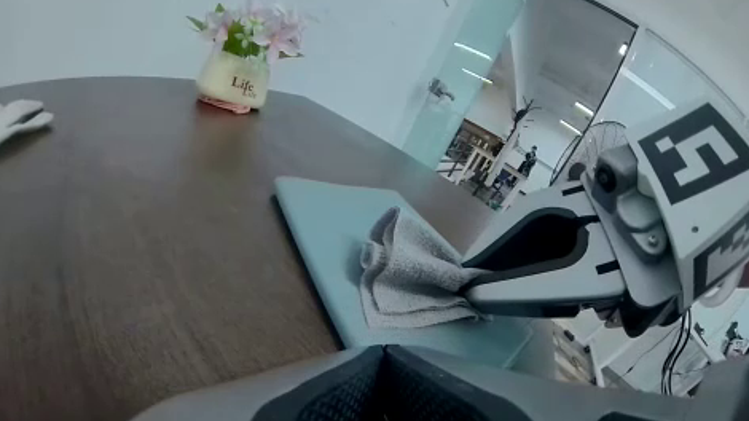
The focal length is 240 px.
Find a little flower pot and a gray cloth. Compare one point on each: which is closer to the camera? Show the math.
Little flower pot: at (230, 80), depth ≈ 31.9 cm
Gray cloth: at (415, 273), depth ≈ 14.2 cm
Depths: 14.2 < 31.9
Closer: gray cloth
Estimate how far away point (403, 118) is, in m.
1.314
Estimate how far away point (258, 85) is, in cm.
36.3
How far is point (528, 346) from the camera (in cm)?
19.8
